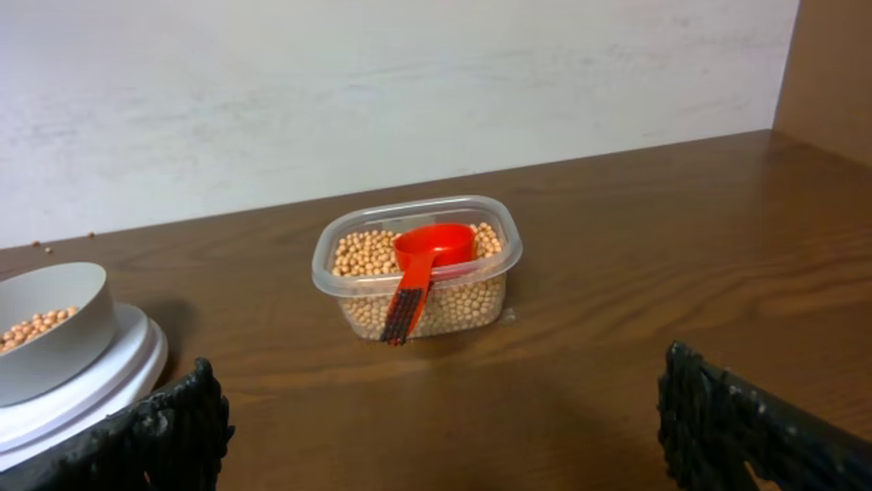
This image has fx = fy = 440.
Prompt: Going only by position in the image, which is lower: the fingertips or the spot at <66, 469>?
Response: the spot at <66, 469>

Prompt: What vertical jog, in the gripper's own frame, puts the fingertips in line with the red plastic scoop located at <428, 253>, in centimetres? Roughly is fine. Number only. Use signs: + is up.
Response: -7

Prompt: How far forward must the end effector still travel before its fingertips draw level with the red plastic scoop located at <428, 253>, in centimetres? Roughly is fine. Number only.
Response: 22

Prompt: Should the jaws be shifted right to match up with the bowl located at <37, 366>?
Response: no

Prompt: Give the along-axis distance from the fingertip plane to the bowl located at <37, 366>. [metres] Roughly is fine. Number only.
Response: 0.15

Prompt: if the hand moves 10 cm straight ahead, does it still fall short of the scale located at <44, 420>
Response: yes

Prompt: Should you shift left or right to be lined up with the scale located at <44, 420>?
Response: left

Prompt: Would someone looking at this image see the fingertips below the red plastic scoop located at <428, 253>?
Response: yes

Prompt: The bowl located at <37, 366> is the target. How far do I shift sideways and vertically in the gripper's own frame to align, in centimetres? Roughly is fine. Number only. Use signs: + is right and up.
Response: [-25, -12]

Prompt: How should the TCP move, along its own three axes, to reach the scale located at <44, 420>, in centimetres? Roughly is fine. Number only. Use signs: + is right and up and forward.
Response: [-25, -15, 14]

